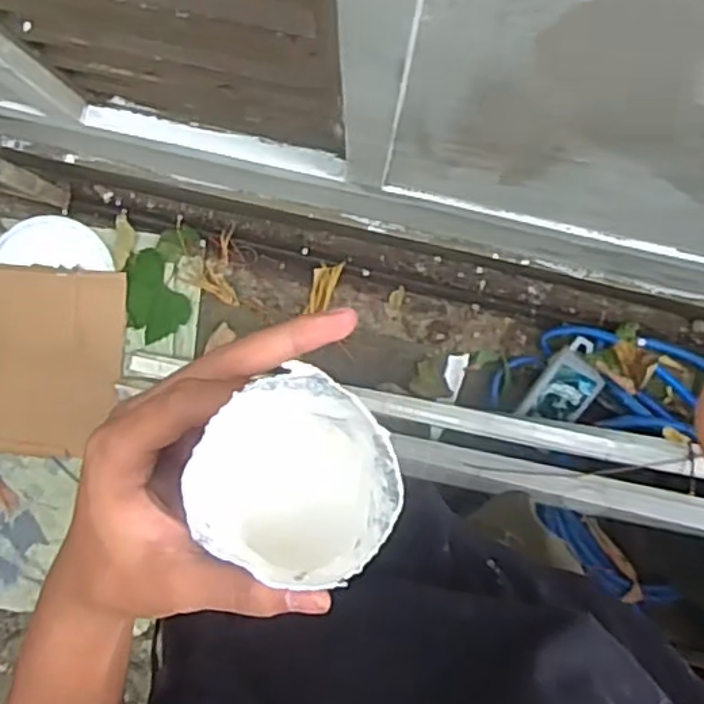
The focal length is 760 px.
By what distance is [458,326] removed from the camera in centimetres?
152.9

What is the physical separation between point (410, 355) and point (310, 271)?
262 mm

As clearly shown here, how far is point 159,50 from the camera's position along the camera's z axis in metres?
0.683

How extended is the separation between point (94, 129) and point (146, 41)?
0.386 m

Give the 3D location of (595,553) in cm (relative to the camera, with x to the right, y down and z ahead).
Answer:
(44.2, 37.1, 149.5)

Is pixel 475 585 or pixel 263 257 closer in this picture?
pixel 475 585

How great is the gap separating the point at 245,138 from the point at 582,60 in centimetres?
59.9

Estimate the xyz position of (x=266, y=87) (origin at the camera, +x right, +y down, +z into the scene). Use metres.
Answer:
(-0.086, -0.263, 0.739)

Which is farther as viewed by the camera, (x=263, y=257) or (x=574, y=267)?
(x=263, y=257)

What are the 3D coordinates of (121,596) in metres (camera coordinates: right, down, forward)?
(-0.098, 0.104, 0.317)

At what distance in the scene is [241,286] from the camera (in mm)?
1539

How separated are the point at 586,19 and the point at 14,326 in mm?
1372

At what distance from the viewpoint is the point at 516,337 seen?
5.024 feet

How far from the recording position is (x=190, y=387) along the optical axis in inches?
10.99

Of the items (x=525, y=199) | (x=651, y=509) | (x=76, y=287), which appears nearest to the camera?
(x=525, y=199)

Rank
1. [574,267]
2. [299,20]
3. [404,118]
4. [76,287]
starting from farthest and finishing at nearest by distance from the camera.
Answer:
[76,287]
[574,267]
[404,118]
[299,20]

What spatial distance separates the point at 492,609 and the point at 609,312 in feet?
3.747

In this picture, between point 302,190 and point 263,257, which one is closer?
point 302,190

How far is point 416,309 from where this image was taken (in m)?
1.537

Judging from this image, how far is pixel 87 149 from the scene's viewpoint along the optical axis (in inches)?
52.89

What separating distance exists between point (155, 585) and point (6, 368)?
1.361 meters

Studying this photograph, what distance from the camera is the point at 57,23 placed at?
68.2 centimetres

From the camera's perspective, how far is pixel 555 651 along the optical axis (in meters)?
0.431
